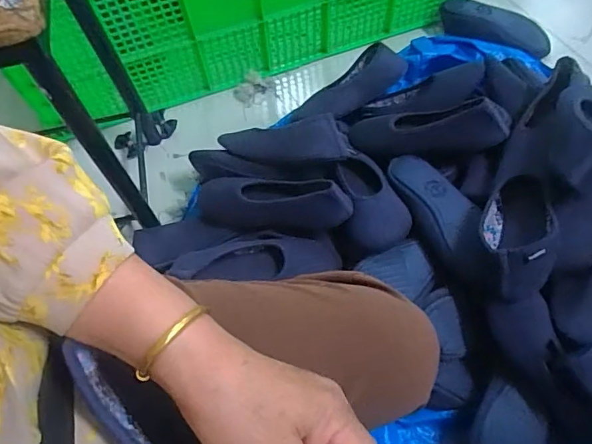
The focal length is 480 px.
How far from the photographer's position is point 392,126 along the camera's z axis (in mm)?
823

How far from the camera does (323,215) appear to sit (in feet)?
2.481

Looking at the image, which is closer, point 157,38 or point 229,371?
point 229,371

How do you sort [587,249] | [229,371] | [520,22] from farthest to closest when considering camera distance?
[520,22] > [587,249] > [229,371]

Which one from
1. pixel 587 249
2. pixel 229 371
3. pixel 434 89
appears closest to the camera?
pixel 229 371

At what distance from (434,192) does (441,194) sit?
0.011 metres

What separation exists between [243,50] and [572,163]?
2.282 feet

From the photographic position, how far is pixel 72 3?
2.466 ft

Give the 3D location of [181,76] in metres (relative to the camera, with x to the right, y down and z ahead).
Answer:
(-0.249, -0.316, 1.045)

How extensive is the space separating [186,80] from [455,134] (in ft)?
1.963

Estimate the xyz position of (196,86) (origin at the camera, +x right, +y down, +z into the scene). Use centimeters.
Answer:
(-22.3, -30.5, 108.0)

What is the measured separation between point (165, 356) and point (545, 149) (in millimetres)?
600

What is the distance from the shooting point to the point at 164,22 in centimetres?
91.6

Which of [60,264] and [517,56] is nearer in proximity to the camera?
[60,264]

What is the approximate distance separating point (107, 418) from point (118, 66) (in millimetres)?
745

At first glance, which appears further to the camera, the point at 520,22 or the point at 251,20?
the point at 520,22

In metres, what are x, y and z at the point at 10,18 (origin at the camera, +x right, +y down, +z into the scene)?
(-0.268, -0.191, 0.453)

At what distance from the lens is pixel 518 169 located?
69.3 cm

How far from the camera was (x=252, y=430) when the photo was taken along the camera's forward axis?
0.769 feet

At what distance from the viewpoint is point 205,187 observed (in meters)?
0.833

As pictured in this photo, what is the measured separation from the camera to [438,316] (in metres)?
0.714

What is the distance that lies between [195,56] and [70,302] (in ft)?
2.786

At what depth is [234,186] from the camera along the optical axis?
2.670 ft
